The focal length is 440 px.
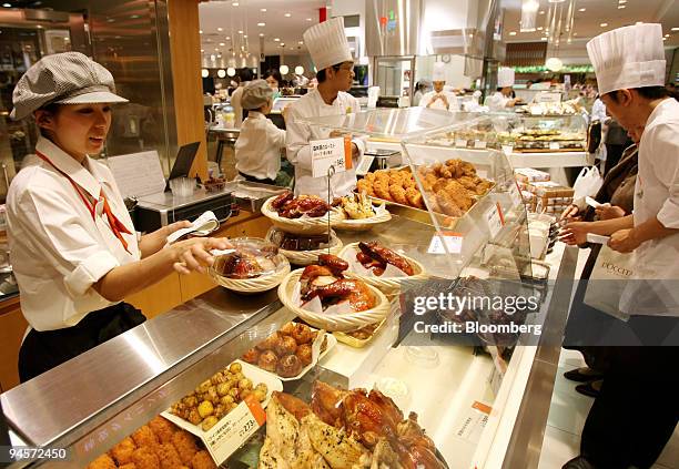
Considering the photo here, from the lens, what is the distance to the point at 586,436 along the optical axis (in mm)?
2506

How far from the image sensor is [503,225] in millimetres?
1743

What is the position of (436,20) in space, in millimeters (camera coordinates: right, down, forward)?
(1698, -3745, 7617)

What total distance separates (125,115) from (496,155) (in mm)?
2976

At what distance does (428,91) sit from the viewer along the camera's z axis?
9211 mm

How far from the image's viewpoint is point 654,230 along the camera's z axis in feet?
6.81

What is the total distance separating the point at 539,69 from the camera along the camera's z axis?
23109 millimetres

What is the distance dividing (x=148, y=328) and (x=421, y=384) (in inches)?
34.2

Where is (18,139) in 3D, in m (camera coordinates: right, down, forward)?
(-2.20, -0.65, 2.98)

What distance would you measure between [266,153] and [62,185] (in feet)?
11.9

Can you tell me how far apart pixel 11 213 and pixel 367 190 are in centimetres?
139

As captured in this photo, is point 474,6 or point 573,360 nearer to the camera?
point 573,360

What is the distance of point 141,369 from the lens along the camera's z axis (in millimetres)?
1036

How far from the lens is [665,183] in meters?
1.99

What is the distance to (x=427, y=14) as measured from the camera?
25.1 feet

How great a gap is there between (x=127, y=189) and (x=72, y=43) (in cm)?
118

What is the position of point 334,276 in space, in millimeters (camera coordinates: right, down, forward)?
(-15, 128, 1324)

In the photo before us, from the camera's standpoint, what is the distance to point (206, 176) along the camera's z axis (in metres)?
4.22

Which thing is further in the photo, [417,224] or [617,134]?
[617,134]

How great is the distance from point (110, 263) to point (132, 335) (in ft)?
0.87

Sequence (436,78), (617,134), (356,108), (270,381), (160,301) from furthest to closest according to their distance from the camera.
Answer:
(436,78) → (617,134) → (356,108) → (160,301) → (270,381)

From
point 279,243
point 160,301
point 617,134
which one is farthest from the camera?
point 617,134

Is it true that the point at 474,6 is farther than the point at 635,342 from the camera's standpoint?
Yes
